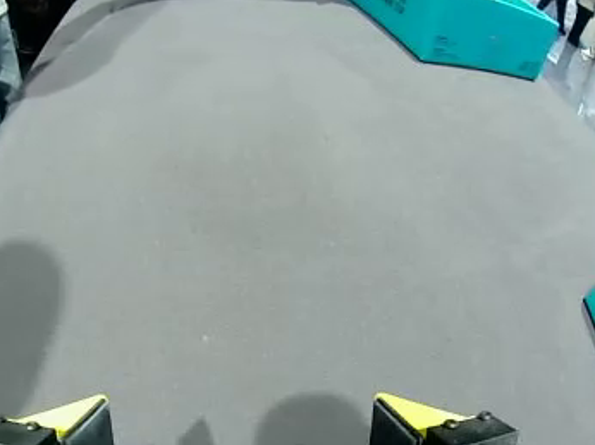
- Let me know the depth of the spot at pixel x=193, y=45. Answer in cm. Round it.
= 49
- Judging from the image, how far is the spot at pixel x=446, y=40 from the spot at pixel x=265, y=378? Answer in cm. Round it.
= 54
- What is the distance between the camera and the spot at pixel x=265, y=378? Answer in cm. Round it.
= 22
- How far is the spot at pixel x=363, y=134 from where the picture was taken? Answer in cm. Round it.
= 38
- depth from camera for the spot at pixel x=234, y=353
Answer in cm. Round it.
= 22
- The spot at pixel x=446, y=40 — depth? Answer in cm. Round it.
= 49
